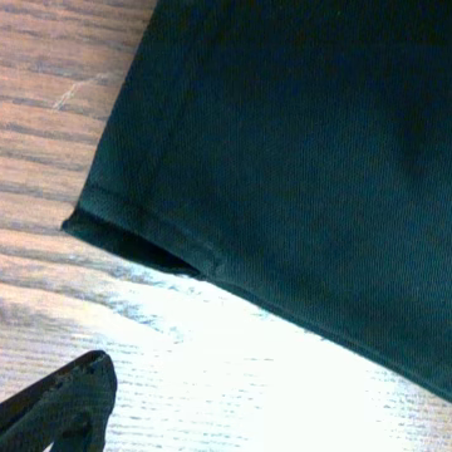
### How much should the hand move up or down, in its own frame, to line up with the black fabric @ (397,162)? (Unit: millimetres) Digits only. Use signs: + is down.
-32

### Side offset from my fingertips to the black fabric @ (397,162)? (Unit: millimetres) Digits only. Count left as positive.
-37

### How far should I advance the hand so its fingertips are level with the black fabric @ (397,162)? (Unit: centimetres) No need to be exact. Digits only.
6

